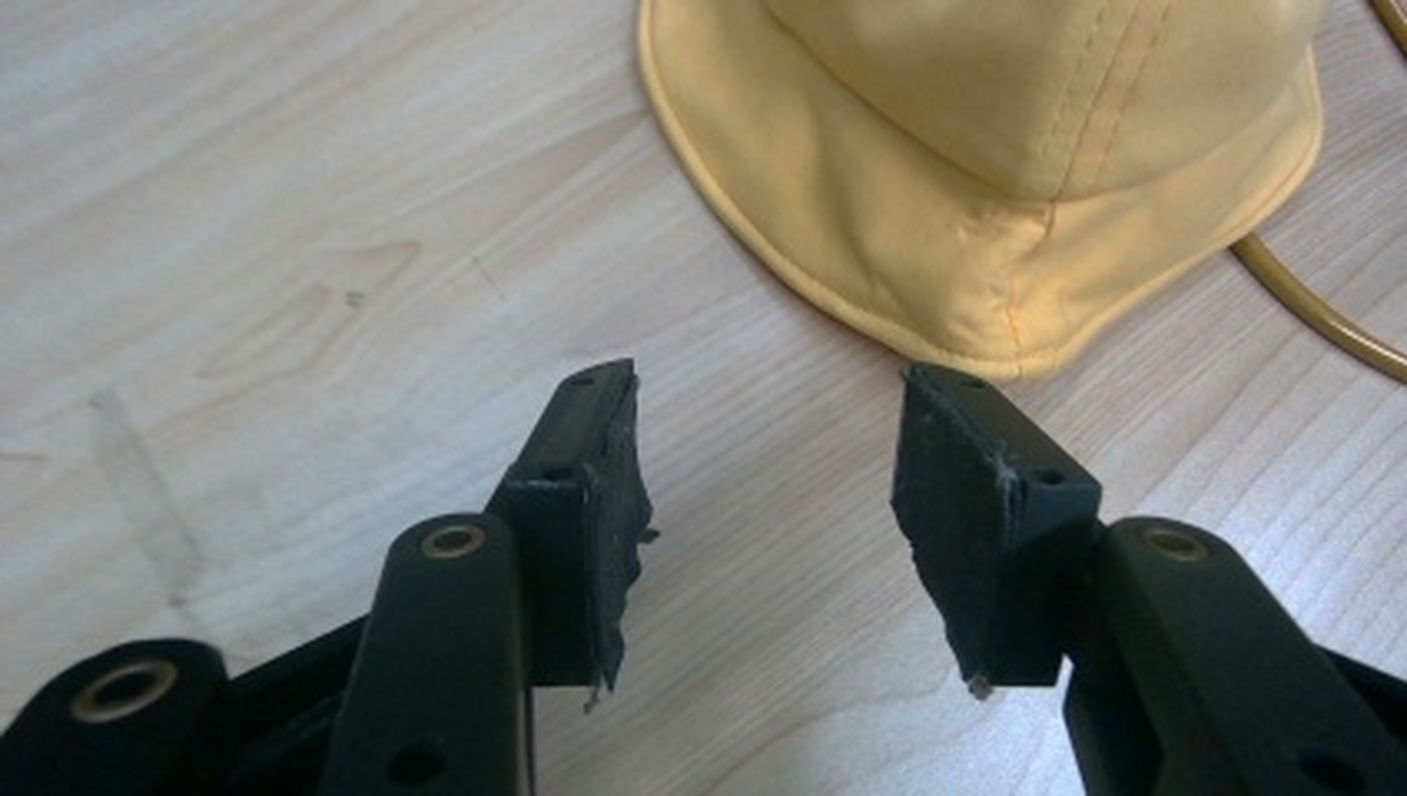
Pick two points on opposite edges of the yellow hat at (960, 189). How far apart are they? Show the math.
Physical size ≈ 15.2 cm
Edge pixels: (698, 189), (1295, 189)
Apparent size = 1295 − 698 = 597 px
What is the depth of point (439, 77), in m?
0.208
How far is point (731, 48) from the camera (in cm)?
18.7
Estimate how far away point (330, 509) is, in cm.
16.7
